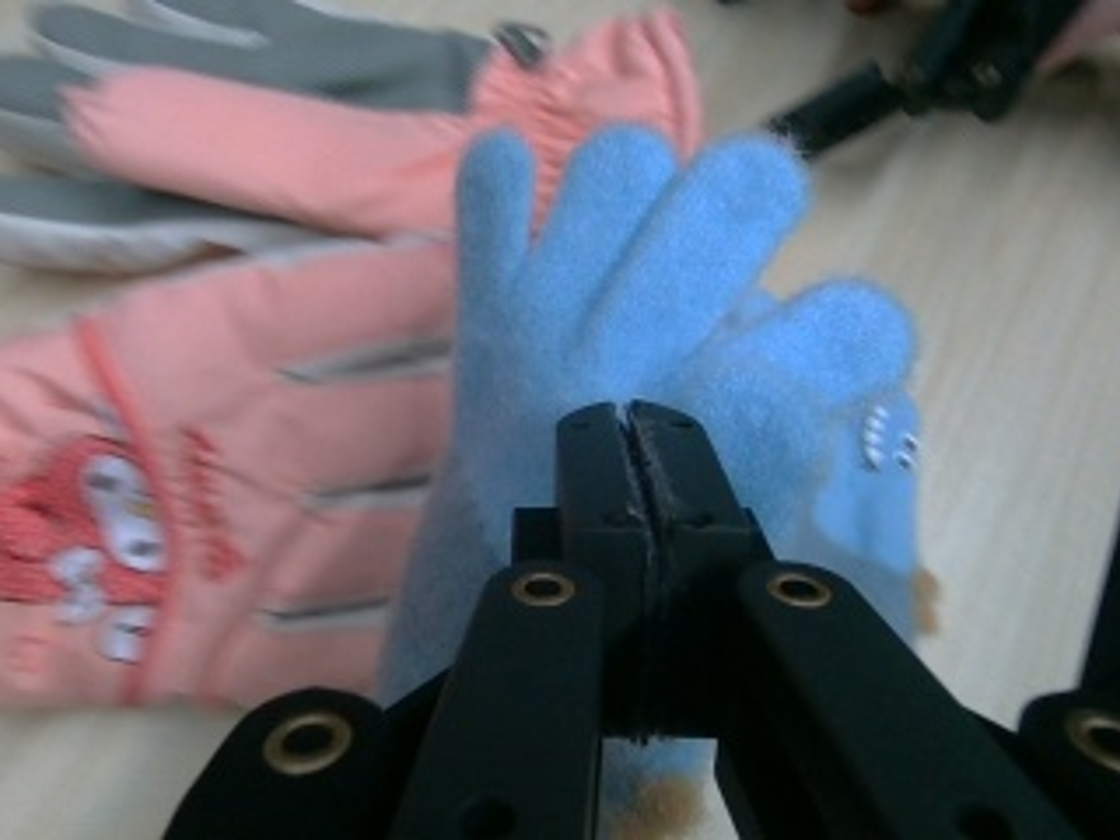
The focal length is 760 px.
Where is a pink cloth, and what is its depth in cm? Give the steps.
Position in the image: (337, 166)
Endpoints: (105, 171), (699, 102)
Apparent size = √((699 - 105)² + (171 - 102)²) = 598 px
Physical size ≈ 15.4 cm
Depth = focal length × physical size / apparent size = 760 × 15.4 / 598 = 19.6 cm
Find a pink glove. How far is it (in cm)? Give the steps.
Position in the image: (120, 502)
Endpoints: (123, 297), (145, 702)
Apparent size = √((145 - 123)² + (702 - 297)²) = 406 px
Physical size ≈ 8.7 cm
Depth = focal length × physical size / apparent size = 760 × 8.7 / 406 = 16.3 cm
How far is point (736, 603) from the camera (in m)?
0.073
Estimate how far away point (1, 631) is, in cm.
15.4
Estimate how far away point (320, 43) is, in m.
0.228
